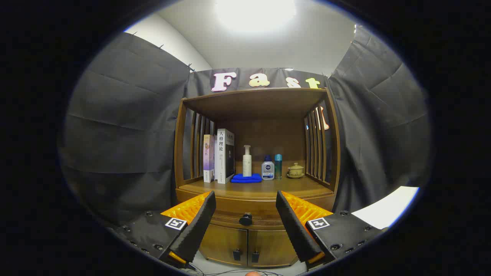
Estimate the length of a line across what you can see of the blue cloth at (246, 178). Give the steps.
Actual span ≈ 12.4 cm
Edge pixels: (232, 178), (261, 178)
Apparent span = 261 - 232 = 29 px
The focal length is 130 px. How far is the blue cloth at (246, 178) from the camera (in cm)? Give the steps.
Depth = focal length · actual span / apparent span = 130 · 12.4 / 29 = 55.6 cm
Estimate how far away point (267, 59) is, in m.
2.082
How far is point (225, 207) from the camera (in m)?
0.338
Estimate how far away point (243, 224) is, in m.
0.265
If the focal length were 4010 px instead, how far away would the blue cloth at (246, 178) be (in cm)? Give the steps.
Depth = focal length · actual span / apparent span = 4010 · 12.4 / 29 = 1714.6 cm
